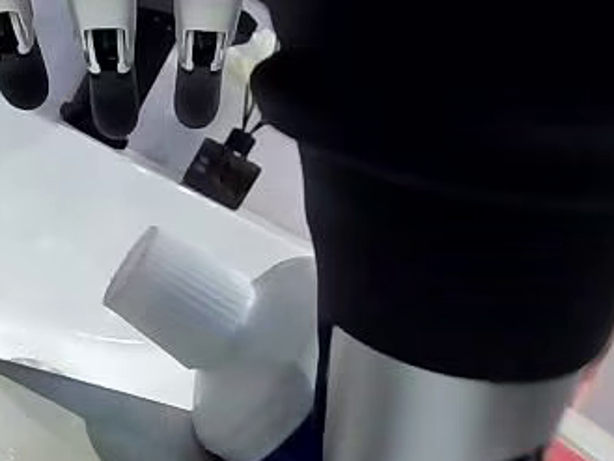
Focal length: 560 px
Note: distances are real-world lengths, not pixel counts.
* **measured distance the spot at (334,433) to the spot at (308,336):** 2.7 cm
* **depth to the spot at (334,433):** 7.2 cm
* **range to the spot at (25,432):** 7.4 cm
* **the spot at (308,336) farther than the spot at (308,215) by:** 3.0 cm
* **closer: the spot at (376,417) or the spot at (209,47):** the spot at (376,417)
